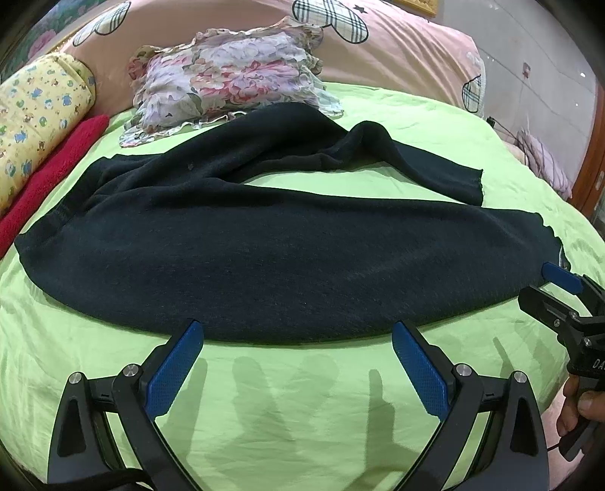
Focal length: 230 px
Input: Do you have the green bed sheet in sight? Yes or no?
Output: Yes
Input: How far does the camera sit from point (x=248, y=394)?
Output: 11.2 cm
